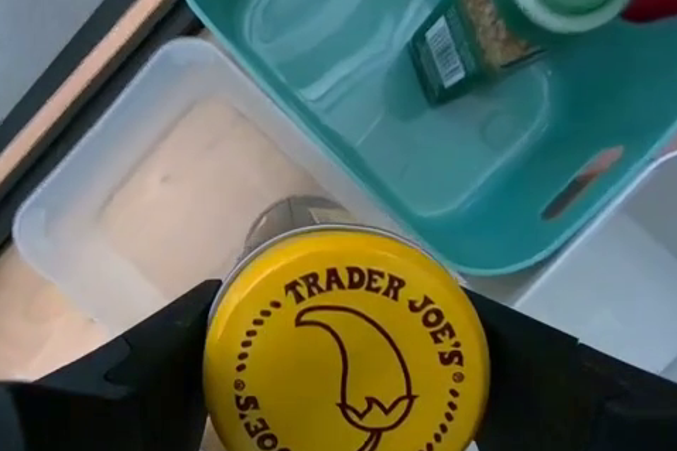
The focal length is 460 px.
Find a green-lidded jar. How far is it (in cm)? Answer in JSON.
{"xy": [515, 9], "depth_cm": 16.2}
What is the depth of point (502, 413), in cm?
7.8
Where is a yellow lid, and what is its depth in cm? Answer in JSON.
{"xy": [348, 347], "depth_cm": 7.4}
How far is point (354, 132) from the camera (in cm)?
26.6
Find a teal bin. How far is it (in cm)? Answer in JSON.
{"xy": [474, 166], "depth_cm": 26.6}
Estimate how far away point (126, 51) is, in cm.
24.7
